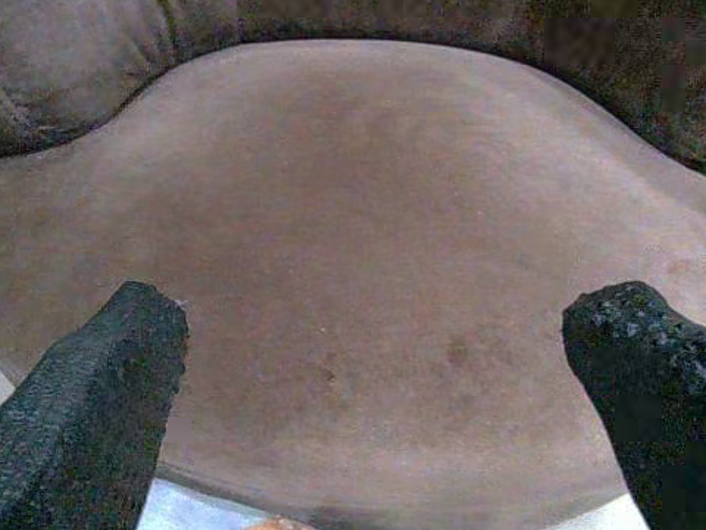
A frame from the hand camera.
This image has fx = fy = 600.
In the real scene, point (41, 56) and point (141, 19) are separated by 11.6 centimetres, point to point.
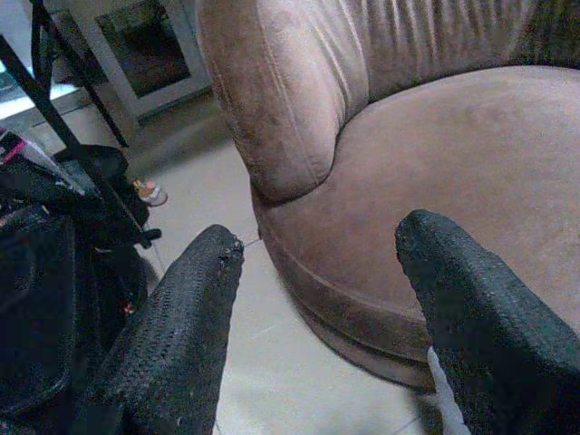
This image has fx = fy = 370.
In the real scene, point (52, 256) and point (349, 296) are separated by 70.4 centimetres, point to point.
